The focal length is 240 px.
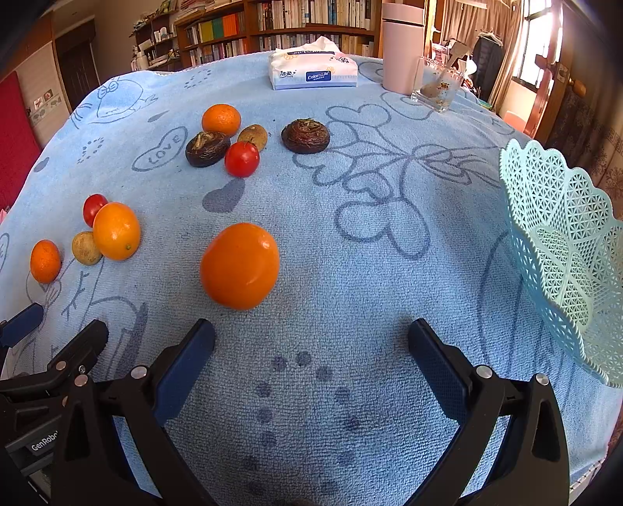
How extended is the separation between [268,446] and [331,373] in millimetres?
44

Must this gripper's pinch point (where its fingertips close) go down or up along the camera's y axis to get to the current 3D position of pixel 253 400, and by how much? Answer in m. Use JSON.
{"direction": "down", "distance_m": 0.027}

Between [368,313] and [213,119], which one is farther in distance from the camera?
[213,119]

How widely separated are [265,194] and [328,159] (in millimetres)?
60

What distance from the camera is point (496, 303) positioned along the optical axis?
112 mm

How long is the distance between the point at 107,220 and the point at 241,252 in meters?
0.104

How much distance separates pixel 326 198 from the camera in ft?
0.513

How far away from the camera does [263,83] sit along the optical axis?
0.993ft

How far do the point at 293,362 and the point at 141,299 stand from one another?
0.096m

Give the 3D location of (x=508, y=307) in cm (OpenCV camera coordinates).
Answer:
(12.6, 3.3, 10.9)

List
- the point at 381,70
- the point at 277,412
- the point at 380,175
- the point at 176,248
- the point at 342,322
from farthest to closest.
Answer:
1. the point at 381,70
2. the point at 380,175
3. the point at 176,248
4. the point at 342,322
5. the point at 277,412

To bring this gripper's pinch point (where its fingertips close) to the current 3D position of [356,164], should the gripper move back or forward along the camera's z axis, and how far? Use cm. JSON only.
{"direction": "forward", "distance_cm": 5.0}

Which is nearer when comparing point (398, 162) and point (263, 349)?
point (263, 349)

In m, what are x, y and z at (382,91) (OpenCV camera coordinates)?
(0.111, -0.246, 0.287)

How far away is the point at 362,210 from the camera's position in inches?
5.92

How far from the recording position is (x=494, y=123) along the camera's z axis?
0.254 m

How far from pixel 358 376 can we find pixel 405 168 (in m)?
0.160

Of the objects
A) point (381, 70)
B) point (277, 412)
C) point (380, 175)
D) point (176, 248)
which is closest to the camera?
point (277, 412)

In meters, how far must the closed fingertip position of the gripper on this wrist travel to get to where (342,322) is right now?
0.024

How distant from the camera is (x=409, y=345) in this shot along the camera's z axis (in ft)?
0.337

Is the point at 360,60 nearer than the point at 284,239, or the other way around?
the point at 284,239

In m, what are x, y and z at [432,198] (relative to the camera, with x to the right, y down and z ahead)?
(0.093, -0.042, 0.159)

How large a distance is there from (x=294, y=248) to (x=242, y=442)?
0.104 meters

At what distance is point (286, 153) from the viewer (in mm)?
188

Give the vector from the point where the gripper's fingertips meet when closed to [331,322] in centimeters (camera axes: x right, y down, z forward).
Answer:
(1.0, -0.4, -1.8)

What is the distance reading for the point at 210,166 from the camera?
183mm

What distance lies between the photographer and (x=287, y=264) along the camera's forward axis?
13.0 centimetres
